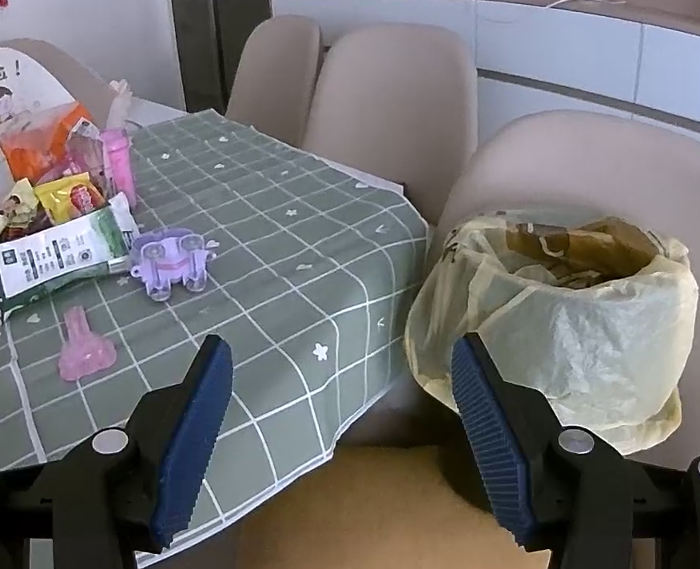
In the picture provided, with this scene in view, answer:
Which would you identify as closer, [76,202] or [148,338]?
[148,338]

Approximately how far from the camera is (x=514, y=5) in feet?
3.149

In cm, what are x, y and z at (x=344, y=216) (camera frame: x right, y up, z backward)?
(-0.6, 7.2, -52.9)

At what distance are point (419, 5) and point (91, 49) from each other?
1.629m

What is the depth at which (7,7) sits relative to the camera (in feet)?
4.933

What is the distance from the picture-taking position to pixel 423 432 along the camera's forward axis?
1.957 feet

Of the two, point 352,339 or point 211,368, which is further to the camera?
point 352,339

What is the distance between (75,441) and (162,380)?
0.082 metres

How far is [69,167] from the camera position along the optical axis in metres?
0.474

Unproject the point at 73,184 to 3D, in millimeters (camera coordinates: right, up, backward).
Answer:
(-300, 101, -469)

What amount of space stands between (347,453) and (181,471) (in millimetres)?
491

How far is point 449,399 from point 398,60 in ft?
2.923

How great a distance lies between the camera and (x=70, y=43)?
5.925ft

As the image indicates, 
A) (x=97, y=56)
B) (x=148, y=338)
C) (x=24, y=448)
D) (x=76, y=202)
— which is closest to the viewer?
(x=24, y=448)

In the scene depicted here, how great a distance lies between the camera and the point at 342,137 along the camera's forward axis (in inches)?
46.03

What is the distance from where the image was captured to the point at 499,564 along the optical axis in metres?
0.415

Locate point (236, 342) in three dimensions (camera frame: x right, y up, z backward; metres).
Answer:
(-0.088, -0.046, -0.378)

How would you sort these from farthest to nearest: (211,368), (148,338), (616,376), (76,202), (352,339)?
(76,202) → (352,339) → (148,338) → (616,376) → (211,368)

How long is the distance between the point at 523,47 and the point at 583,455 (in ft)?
3.766

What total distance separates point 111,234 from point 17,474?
0.414m

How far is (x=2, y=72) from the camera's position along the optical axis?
24.01 inches

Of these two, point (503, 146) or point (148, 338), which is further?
point (503, 146)

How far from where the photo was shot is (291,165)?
648 mm
